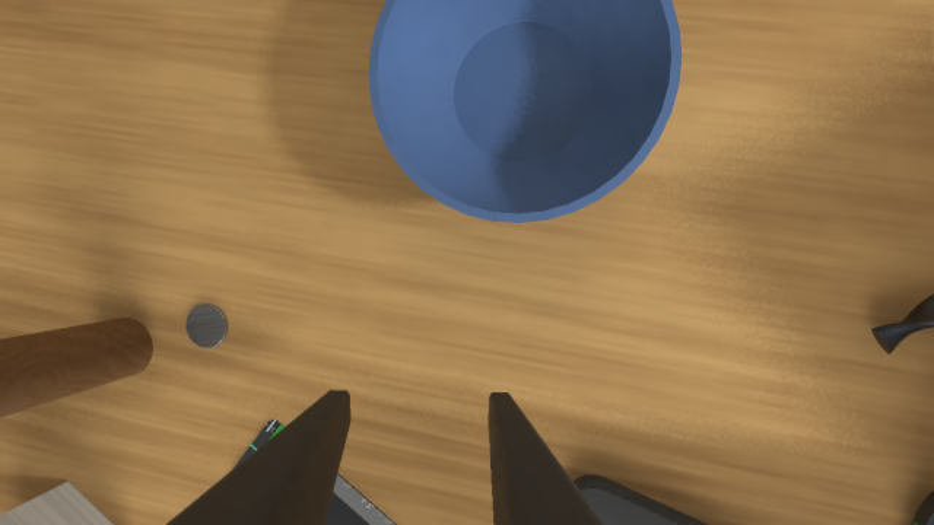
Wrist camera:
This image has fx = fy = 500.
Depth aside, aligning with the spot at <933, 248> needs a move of seven inches to the right and one inch up.
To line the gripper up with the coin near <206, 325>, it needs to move four inches to the left.
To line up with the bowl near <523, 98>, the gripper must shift right.
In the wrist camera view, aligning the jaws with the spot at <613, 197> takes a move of three inches to the right and two inches up.
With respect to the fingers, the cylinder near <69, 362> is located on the left.
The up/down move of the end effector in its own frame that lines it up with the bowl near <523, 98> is three inches up.
